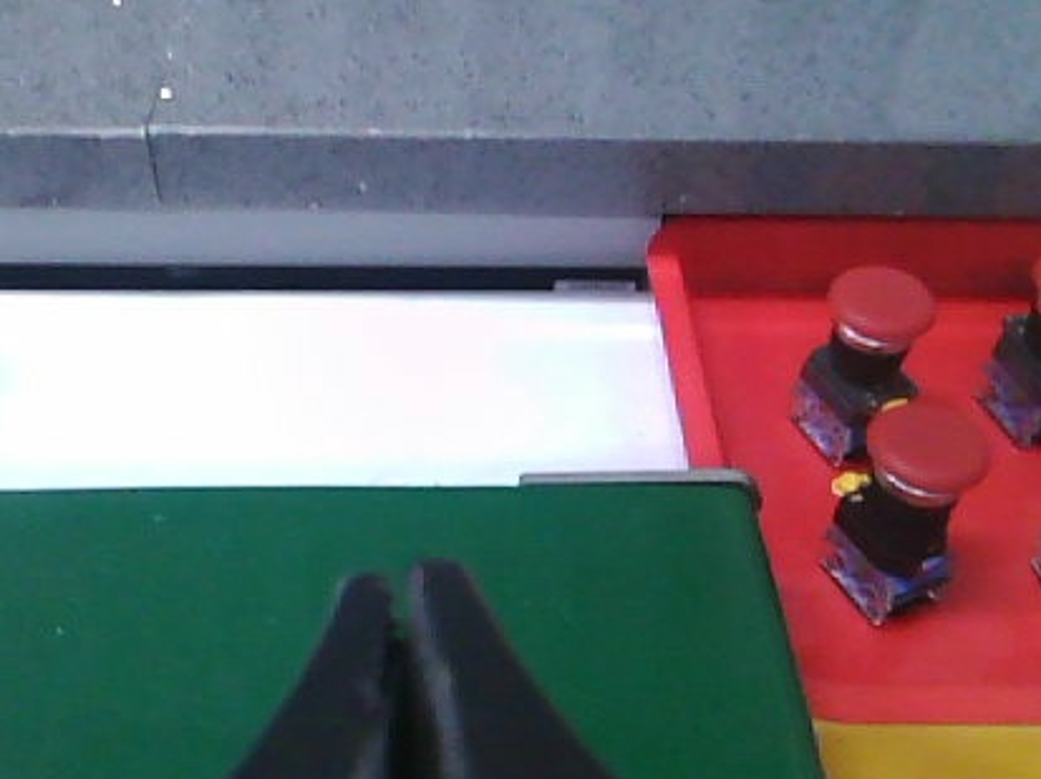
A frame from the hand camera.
1. Determine the physical width of the red button at (883, 306). Use a full sentence.
The red button at (883, 306) is approximately 3.7 cm in width.
2. Quick one: depth of the red button at (883, 306)? Use a full sentence.
The red button at (883, 306) is at a depth of 46.3 cm.
3. What's the length of the vector from the red tray at (989, 656) to the red button at (883, 306)? Use a full sentence.
The real-world distance between the red tray at (989, 656) and the red button at (883, 306) is approximately 12.8 cm.
